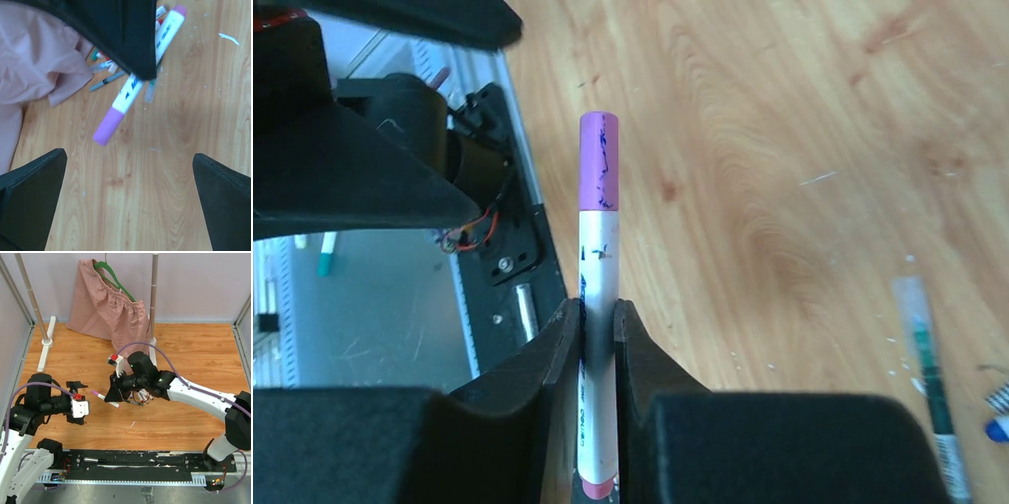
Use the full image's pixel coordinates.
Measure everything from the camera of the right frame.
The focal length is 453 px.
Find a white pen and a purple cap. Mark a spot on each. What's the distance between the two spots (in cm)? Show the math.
White pen: pixel (596, 263), depth ~ 13.7 cm
Purple cap: pixel (598, 163), depth ~ 13.6 cm
Gap in the image plane ~ 3.0 cm
Depth gap = 13.7 - 13.6 = 0.1 cm
Straight-line distance = sqrt(gap in the image plane**2 + depth gap**2) = sqrt(3.0**2 + 0.1**2) = 3.0 cm
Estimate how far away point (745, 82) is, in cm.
32.1
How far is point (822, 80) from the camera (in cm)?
29.2
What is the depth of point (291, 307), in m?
0.64
